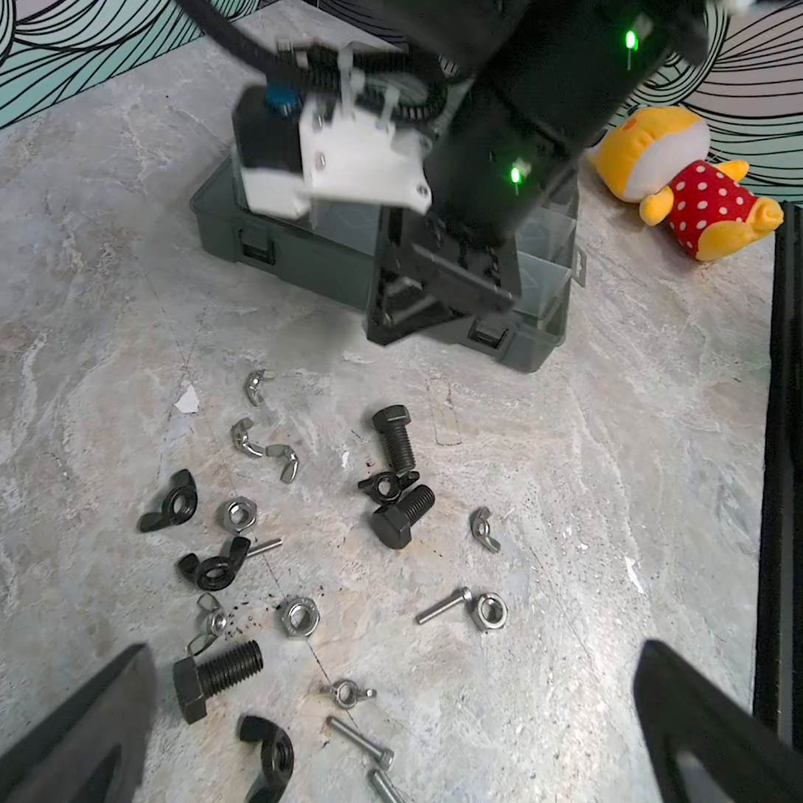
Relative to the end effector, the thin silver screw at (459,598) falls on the right.
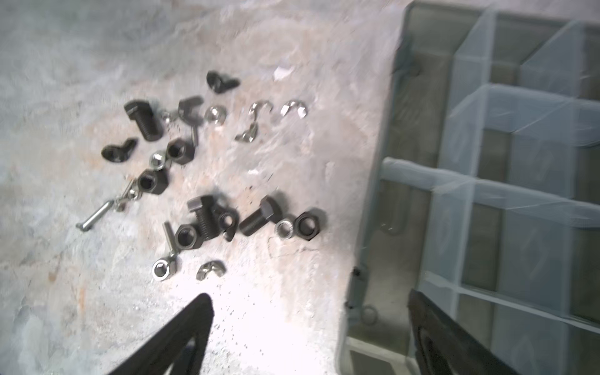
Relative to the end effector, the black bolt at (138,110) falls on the left.
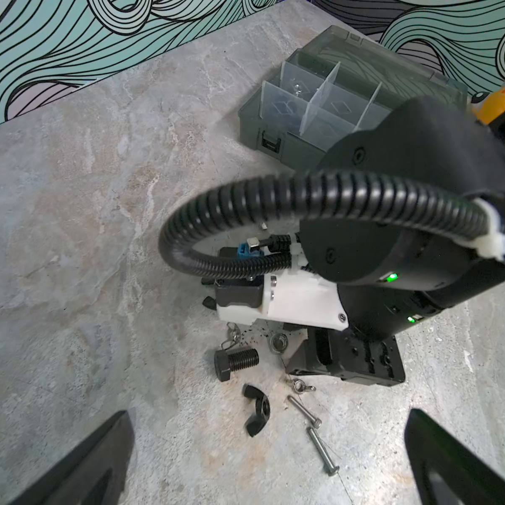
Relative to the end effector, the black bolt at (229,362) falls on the left.
